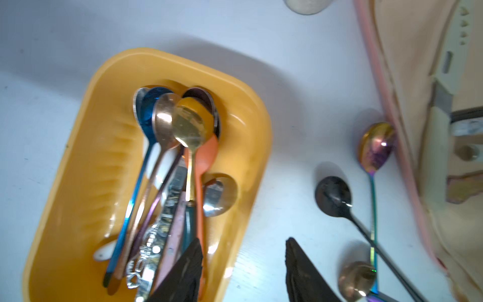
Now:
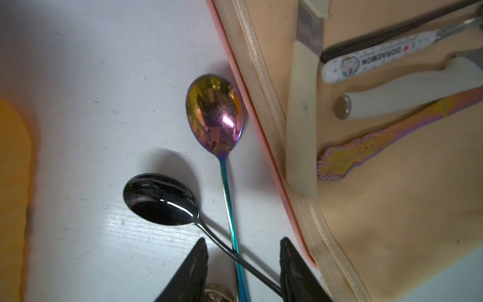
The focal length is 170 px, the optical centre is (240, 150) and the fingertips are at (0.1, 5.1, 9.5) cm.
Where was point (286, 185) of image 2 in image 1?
[418, 201]
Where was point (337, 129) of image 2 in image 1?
[459, 167]
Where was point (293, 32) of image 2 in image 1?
[429, 100]
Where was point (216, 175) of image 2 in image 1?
[364, 186]
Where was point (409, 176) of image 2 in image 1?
out of view
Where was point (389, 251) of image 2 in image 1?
out of view
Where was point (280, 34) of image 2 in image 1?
[421, 101]
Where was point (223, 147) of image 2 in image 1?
[373, 167]
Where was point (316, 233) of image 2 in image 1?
[437, 240]
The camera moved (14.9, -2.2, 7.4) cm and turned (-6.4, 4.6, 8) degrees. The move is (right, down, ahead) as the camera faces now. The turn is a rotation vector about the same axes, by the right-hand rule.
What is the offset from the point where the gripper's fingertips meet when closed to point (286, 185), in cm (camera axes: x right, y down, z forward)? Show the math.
In image 1: (418, 201)
Lens distortion: small
Without the rotation = (418, 201) rotated by (6.4, -4.6, -8) degrees = (392, 156)
Shift in x = 392 - 286 = 106 px
Pixels from centre = 392 - 240 = 152 px
Depth = (focal length * move right - pixels from centre * move ahead) / shift = (170 * 14.9 - 152 * 7.4) / 106 = (2533 - 1124.8) / 106 = 1408.2 / 106 = 13.3 cm
Right of the camera = (x - centre x) * depth / focal length = (286 - 240) * 13.3 / 170 = 3.6 cm
Down from the camera = (y - centre y) * depth / focal length = (185 - 150) * 13.3 / 170 = 2.7 cm
From the fingertips = (right, down, depth) - fingertips = (3.6, 2.7, 13.3) - (0.1, 5.1, 9.5) = (3.5, -2.4, 3.8) cm
Between the fingers? no
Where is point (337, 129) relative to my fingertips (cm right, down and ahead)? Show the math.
In image 1: (459, 167)
Lens distortion: small
Without the rotation = (459, 167) rotated by (6.4, -4.6, -8) degrees = (426, 120)
Shift in x = 426 - 337 = 89 px
Pixels from centre = 426 - 240 = 186 px
Depth = (focal length * move right - pixels from centre * move ahead) / shift = (170 * 14.9 - 186 * 7.4) / 89 = (2533 - 1376.4) / 89 = 1156.6 / 89 = 13.0 cm
Right of the camera ≈ 7.5 cm
Down from the camera ≈ -1.4 cm
From the fingertips = (right, down, depth) - fingertips = (7.5, -1.4, 13.0) - (0.1, 5.1, 9.5) = (7.4, -6.5, 3.5) cm
Between the fingers? no
